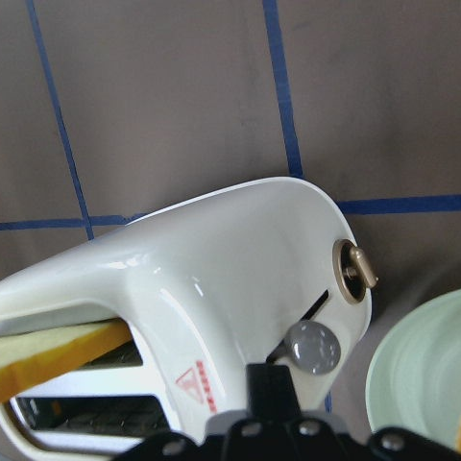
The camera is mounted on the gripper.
To end up at the white two-slot toaster, should the grey knob be nudged left or right?
A) left B) right

A)

Would a finger opening of 6 centimetres be too small for the grey knob?
A) No B) Yes

A)

Up or down in the image: which way must the grey knob move to reach the white two-slot toaster?
A) up B) down

A)

